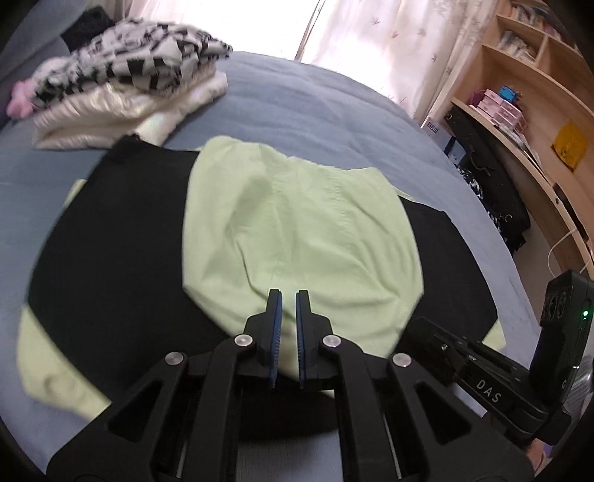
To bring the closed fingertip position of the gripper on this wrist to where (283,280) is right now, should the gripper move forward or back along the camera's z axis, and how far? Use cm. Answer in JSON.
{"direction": "forward", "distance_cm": 6.6}

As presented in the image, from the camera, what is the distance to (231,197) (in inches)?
8.51

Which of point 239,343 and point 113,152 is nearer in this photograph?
point 239,343

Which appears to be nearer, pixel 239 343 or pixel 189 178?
pixel 239 343

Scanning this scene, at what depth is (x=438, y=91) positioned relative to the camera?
109.6 centimetres

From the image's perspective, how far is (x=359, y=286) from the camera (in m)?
0.220

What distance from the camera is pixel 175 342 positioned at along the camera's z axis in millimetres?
134

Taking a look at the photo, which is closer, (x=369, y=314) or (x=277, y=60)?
(x=369, y=314)

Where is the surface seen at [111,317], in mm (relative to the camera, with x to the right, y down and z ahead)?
(-137, 60, 123)

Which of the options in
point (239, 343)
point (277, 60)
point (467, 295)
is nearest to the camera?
point (239, 343)

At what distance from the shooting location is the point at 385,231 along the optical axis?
0.276 meters

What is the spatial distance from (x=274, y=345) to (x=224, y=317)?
0.089 metres

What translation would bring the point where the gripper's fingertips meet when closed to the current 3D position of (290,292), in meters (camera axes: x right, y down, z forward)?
(-0.002, 0.012, 0.059)

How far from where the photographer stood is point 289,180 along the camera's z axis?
0.891 feet

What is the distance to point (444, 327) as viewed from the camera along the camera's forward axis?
0.736ft

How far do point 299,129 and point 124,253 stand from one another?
35.1 centimetres

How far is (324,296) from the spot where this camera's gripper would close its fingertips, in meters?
0.078

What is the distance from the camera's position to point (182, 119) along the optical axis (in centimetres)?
30.7

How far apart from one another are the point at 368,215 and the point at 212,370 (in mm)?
263

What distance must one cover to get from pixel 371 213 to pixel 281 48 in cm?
141.9

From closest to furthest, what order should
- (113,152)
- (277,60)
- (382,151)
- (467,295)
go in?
(113,152), (467,295), (382,151), (277,60)

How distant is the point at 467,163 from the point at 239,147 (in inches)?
53.54

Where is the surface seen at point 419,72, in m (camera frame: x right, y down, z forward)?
(0.848, -1.103, 1.051)

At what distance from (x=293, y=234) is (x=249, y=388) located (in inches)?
6.74

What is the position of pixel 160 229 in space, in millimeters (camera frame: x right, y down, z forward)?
(-119, -7, 179)

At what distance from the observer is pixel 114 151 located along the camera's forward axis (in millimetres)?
200

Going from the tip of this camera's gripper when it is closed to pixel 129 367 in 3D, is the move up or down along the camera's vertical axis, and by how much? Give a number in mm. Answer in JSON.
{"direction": "down", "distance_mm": 57}
